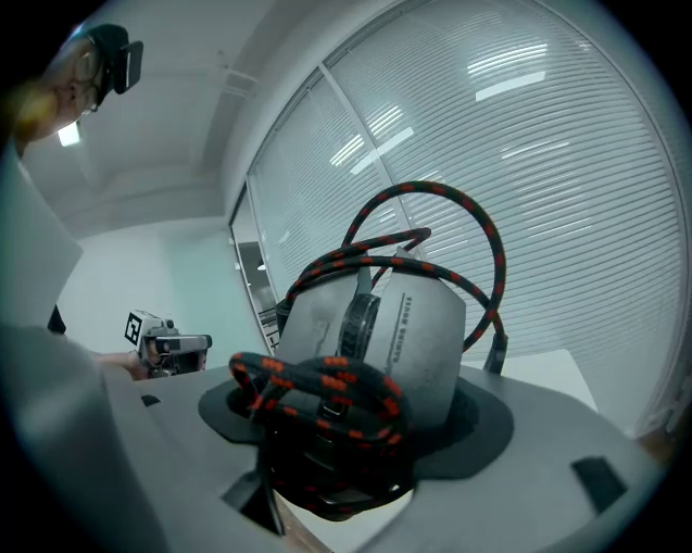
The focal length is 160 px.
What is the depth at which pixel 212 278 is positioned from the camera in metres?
1.92

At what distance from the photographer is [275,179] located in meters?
1.15

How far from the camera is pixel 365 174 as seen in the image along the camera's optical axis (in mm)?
674

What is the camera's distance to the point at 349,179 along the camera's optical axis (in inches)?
28.90

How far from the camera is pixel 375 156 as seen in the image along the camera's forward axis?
0.62m

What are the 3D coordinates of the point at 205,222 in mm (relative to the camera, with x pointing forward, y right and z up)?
(1946, -2094, 809)

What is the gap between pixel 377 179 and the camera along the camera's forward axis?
64.5 cm

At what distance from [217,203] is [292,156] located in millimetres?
2019

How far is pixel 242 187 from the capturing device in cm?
155.4

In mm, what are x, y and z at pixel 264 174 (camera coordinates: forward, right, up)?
(1252, -737, 923)

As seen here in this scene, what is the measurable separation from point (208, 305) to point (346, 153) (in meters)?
2.40

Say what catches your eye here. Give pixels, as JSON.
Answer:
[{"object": "grey mouse", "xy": [378, 330]}]

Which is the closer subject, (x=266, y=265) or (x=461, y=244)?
(x=461, y=244)

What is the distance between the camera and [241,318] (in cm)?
207.6

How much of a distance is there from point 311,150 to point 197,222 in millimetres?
2229

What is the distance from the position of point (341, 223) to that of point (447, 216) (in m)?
0.50

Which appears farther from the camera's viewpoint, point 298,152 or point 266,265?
point 266,265

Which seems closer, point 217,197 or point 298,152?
point 298,152
